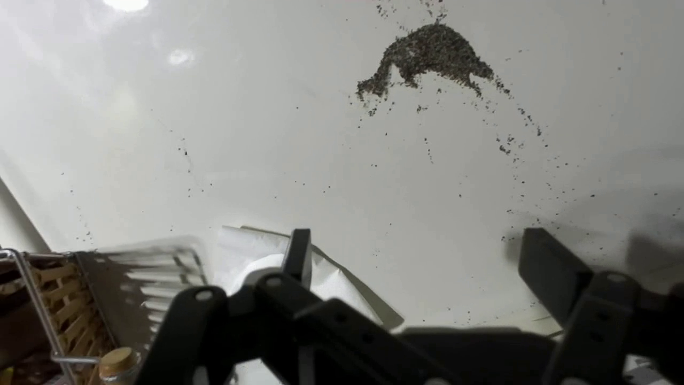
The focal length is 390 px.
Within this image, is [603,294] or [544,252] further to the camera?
[544,252]

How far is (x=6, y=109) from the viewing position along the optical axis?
34.1 centimetres

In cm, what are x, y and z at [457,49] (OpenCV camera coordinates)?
(8.1, -10.5, 28.1)

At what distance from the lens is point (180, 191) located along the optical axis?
0.34 metres

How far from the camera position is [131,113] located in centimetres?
32.7

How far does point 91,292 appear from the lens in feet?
1.23

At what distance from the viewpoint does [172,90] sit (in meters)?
0.32

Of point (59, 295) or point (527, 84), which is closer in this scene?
point (527, 84)

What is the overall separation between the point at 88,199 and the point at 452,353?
372 millimetres

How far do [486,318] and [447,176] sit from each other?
136 millimetres

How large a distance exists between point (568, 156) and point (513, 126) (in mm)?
48

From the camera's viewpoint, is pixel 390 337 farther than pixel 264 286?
No

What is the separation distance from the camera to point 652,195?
299 mm

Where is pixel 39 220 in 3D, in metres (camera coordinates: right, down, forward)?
(-0.286, 0.024, 0.369)

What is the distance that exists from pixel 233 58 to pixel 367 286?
0.22 m

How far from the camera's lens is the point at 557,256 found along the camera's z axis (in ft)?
0.44

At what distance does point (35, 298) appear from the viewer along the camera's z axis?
0.31 m

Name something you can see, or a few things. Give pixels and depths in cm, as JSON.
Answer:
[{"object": "crumbs", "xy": [433, 53], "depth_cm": 28.0}]
